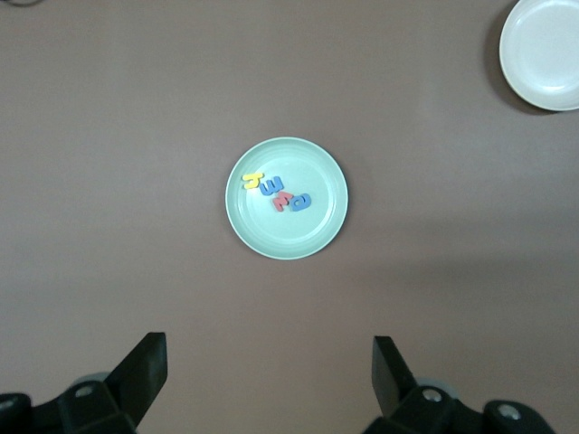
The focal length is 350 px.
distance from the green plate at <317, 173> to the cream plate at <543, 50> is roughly 41 centimeters
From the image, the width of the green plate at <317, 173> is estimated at 20 centimeters.
